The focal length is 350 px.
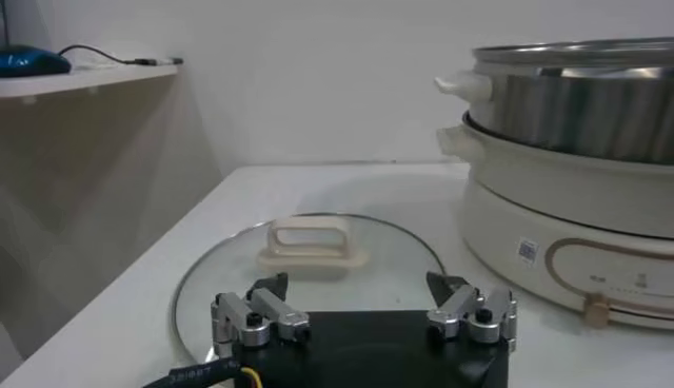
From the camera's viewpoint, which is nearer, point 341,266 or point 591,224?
point 591,224

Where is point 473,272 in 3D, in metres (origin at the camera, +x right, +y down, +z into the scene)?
(0.144, 0.081, 0.372)

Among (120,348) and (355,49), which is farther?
(355,49)

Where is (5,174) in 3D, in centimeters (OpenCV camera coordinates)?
(-79.2, -5.4, 81.1)

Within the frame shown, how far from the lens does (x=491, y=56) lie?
0.989ft

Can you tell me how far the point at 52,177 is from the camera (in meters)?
0.804

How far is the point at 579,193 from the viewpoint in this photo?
266mm

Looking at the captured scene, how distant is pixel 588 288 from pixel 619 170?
0.101 m

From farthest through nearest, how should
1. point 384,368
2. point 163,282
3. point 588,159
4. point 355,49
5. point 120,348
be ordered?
point 355,49
point 163,282
point 120,348
point 588,159
point 384,368

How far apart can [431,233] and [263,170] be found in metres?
0.389

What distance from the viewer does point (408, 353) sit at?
0.464 feet

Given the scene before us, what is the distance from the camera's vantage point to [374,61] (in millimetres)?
636

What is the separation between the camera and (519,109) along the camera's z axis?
0.283m

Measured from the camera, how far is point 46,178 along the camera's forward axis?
0.807 meters

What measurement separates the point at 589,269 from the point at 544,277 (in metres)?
0.037

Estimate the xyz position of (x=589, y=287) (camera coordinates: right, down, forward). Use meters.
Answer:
(0.203, 0.073, 0.279)

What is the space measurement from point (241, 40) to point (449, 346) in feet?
2.152

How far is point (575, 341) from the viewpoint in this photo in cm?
28.3

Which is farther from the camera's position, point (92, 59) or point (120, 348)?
point (92, 59)

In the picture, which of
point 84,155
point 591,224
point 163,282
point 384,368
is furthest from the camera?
point 84,155

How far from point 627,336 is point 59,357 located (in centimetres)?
48.1

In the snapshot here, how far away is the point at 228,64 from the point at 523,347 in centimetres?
65.3

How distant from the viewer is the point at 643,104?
22.1 cm
